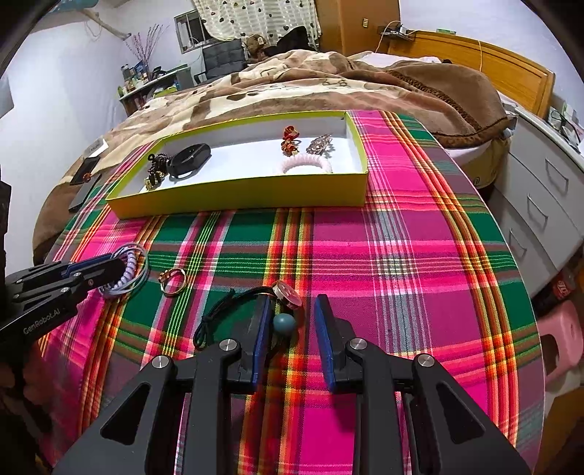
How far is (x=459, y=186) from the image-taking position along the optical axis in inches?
7.15

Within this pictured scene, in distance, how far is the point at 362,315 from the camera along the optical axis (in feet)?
0.398

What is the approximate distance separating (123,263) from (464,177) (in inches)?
13.95

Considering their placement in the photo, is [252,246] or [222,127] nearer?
[252,246]

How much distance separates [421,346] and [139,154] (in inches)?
20.36

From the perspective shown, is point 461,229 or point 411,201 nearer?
point 461,229

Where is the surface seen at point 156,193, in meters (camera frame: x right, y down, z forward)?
(-0.127, -0.049, 0.181)

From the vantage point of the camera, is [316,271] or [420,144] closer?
[316,271]

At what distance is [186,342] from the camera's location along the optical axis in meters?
0.121

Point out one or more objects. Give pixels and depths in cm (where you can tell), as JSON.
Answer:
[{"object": "yellow-rimmed white tray", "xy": [255, 193], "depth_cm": 17.6}, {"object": "round charm", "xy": [287, 290], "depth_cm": 12.3}, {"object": "pink stool", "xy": [562, 335]}, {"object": "gold ring", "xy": [173, 279]}, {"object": "teal bead", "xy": [285, 323], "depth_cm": 11.3}]

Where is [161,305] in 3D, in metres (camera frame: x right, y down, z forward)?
(-0.093, 0.044, 0.140)

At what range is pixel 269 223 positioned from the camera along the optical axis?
17.7cm

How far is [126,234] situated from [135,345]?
0.437ft

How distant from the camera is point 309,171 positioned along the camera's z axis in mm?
216

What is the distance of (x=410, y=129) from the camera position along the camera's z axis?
27.3 centimetres

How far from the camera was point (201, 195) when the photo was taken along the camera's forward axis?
0.181m

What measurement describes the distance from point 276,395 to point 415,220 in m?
0.158

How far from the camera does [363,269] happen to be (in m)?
0.140
